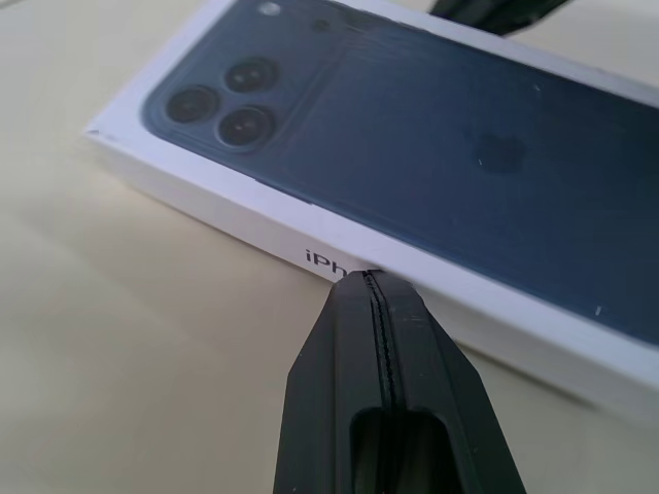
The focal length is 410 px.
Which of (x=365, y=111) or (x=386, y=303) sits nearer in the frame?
(x=386, y=303)

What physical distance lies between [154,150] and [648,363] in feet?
0.406

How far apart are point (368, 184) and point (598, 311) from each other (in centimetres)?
5.8

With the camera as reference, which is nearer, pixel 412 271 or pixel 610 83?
pixel 412 271

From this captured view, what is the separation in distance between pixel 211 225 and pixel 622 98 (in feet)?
0.417

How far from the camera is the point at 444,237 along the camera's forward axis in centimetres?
9.4

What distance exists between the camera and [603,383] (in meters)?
0.087

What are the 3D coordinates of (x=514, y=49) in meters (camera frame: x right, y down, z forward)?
(0.057, -0.062, 0.124)

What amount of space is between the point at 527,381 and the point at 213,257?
0.094 metres

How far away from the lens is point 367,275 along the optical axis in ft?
0.284

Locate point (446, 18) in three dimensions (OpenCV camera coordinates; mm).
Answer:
(43, -85, 148)

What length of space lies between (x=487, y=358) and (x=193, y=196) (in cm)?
9.0

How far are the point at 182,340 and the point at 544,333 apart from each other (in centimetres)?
8.7

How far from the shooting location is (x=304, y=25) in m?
0.124

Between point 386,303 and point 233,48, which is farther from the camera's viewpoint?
point 233,48

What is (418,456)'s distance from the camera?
0.059 meters

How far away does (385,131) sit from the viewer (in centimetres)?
10.7

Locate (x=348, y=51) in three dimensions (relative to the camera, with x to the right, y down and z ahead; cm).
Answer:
(0.6, -5.8, 11.9)

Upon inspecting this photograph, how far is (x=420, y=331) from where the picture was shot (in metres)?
0.068

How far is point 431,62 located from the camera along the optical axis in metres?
0.119

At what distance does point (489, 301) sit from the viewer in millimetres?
88
